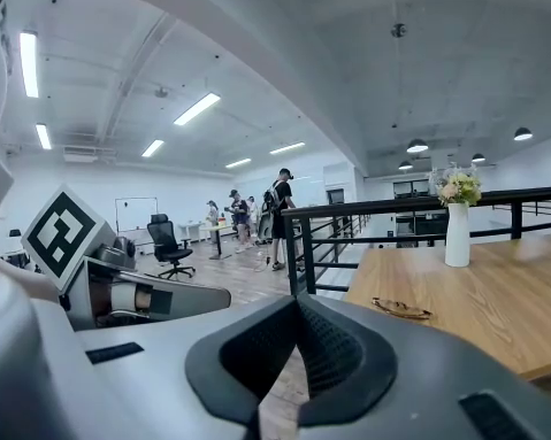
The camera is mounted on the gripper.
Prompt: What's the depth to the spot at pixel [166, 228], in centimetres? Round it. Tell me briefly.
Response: Looking through the camera, the spot at pixel [166, 228] is about 300 cm away.

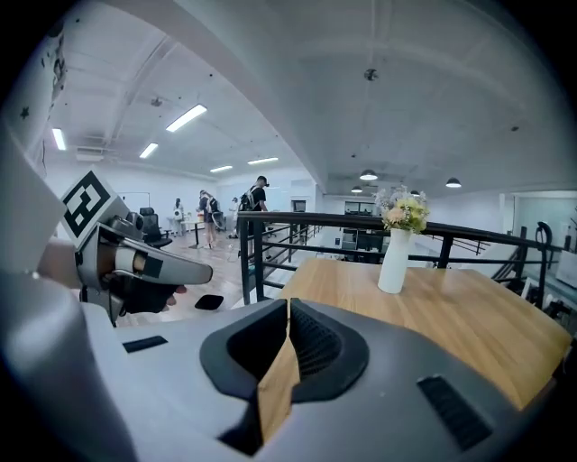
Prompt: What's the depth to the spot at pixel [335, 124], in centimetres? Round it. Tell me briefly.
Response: Looking through the camera, the spot at pixel [335, 124] is about 266 cm away.

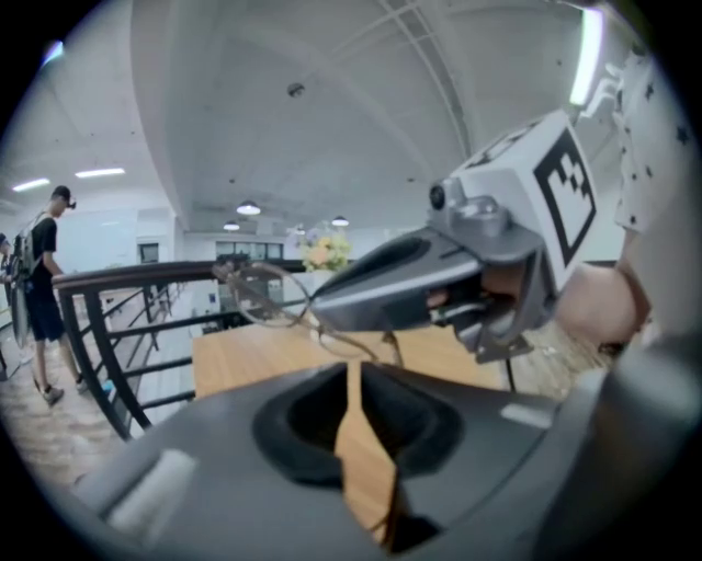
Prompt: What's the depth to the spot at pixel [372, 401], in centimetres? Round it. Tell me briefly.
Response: Looking through the camera, the spot at pixel [372, 401] is about 7 cm away.

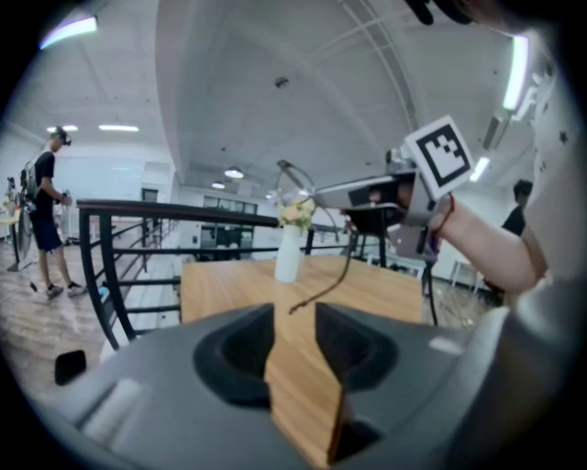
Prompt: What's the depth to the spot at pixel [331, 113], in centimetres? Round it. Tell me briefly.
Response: Looking through the camera, the spot at pixel [331, 113] is about 240 cm away.

